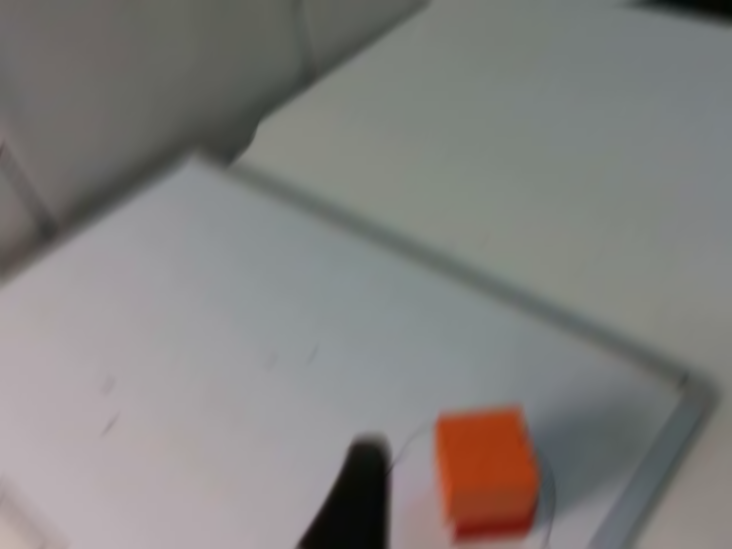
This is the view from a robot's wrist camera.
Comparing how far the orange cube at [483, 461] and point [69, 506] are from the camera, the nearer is the orange cube at [483, 461].
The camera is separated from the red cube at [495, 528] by 452 mm.
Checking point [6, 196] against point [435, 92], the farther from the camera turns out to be point [435, 92].
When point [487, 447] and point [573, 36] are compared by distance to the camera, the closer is point [487, 447].
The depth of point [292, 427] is 536 mm.
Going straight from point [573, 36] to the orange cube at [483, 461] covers 683 mm.
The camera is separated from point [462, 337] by 582 mm.
